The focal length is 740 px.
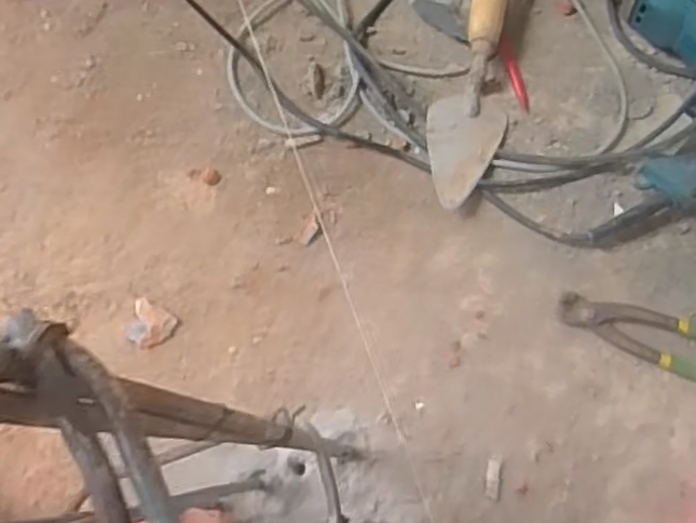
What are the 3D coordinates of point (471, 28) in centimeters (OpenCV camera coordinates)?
(11.4, -21.6, 65.8)

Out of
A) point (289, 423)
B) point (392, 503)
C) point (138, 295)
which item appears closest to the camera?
point (289, 423)

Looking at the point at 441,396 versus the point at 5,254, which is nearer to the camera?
the point at 441,396

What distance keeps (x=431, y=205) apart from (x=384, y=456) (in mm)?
218

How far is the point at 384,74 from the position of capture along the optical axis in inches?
27.62

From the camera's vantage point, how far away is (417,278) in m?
0.66

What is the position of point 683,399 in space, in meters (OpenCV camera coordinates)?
(0.283, 0.117, 0.597)

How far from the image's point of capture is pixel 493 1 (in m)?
0.65

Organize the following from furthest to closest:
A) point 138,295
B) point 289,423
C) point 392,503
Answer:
point 138,295 → point 392,503 → point 289,423

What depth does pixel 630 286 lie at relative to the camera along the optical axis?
0.63m

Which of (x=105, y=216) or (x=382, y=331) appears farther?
(x=105, y=216)

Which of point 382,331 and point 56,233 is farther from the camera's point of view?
point 56,233

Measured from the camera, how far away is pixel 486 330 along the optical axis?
2.076 feet

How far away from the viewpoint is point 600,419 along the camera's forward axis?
1.984 ft

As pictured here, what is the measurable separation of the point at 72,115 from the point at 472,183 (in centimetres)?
38.6

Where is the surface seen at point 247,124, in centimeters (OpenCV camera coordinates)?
(-9.0, -13.2, 72.3)

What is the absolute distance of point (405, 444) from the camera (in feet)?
2.07

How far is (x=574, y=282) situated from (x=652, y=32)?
0.26 m

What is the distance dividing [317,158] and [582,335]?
292 millimetres

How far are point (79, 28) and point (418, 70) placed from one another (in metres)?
0.34

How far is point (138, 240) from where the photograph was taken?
2.350 ft

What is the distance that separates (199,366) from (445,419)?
0.21 m

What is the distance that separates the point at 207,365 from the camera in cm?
67.6
